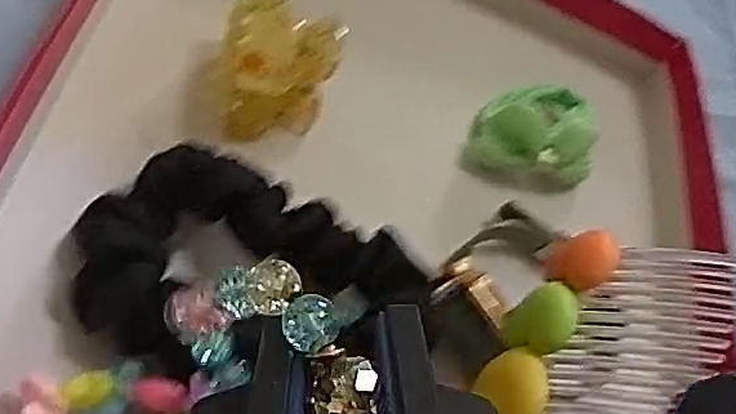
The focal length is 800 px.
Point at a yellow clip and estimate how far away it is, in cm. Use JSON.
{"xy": [267, 59], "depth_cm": 21.6}
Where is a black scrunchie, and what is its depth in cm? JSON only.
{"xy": [132, 234], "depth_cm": 17.3}
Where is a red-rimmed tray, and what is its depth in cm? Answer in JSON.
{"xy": [16, 130], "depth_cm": 17.9}
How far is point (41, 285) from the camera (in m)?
0.176
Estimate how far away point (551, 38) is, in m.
0.306
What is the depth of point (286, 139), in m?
0.231
